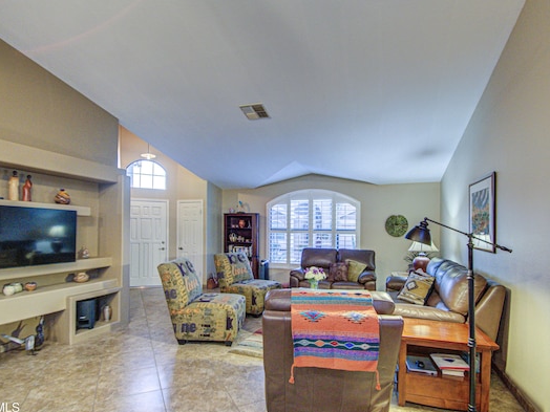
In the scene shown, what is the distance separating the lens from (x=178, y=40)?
2.74 meters

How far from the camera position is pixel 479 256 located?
3433mm

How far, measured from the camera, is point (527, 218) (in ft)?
7.47

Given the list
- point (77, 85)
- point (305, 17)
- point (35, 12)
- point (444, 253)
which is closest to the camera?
point (305, 17)

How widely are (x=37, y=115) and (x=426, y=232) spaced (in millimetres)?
4435

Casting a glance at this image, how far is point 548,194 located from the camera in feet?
6.52

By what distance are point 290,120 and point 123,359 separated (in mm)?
3333

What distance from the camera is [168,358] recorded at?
10.6ft

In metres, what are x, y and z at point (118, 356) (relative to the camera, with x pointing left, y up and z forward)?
(1.67, -1.61, 3.28)

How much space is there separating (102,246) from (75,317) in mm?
1060

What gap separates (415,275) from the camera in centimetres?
400

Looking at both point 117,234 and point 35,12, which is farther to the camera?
point 117,234

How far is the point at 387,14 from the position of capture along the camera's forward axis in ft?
7.26

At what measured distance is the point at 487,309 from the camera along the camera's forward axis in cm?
244

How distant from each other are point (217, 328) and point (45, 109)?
11.0 feet

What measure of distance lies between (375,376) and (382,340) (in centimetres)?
27

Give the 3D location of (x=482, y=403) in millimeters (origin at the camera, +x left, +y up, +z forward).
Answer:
(-1455, -1383, 2100)

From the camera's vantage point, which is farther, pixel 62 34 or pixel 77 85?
pixel 77 85

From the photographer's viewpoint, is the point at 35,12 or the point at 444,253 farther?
the point at 444,253

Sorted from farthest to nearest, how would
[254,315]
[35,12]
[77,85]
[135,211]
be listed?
1. [135,211]
2. [254,315]
3. [77,85]
4. [35,12]

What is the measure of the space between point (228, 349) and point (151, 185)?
4.81m

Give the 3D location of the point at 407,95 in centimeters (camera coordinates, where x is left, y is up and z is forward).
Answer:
(-142, 117, 320)

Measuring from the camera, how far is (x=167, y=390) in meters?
2.59
